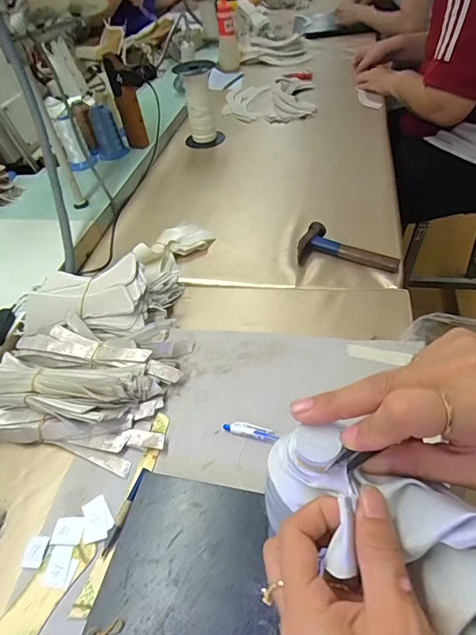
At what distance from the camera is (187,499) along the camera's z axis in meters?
0.413

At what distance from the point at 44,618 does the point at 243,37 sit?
64.25 inches

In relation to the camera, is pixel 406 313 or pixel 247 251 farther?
pixel 247 251

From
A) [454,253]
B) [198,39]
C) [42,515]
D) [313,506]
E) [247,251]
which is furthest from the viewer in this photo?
[454,253]

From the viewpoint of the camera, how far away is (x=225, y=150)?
3.242 ft

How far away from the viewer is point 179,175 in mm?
919

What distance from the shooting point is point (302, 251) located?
684mm

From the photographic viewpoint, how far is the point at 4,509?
452 mm

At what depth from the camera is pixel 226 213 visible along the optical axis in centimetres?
80.2

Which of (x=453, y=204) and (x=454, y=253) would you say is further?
(x=454, y=253)

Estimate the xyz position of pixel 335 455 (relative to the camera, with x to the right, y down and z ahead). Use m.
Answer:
(0.051, 0.071, 0.218)

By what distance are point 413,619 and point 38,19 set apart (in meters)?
0.890

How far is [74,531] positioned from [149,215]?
1.927ft

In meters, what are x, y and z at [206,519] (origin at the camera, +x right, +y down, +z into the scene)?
(-0.030, 0.190, 0.398)

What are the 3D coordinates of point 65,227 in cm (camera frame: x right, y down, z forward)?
(-28.4, -14.8, 69.3)

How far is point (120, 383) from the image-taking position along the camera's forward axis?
485mm

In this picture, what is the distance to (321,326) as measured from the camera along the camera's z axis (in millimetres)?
609

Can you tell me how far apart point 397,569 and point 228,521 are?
238mm

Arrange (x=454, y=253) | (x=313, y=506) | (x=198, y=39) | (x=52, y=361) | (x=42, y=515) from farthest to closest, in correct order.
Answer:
(x=454, y=253), (x=198, y=39), (x=52, y=361), (x=42, y=515), (x=313, y=506)

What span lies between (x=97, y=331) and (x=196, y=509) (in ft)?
0.960

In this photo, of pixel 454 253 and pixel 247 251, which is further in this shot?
pixel 454 253

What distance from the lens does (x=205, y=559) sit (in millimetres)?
374

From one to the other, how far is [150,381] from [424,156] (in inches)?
34.00
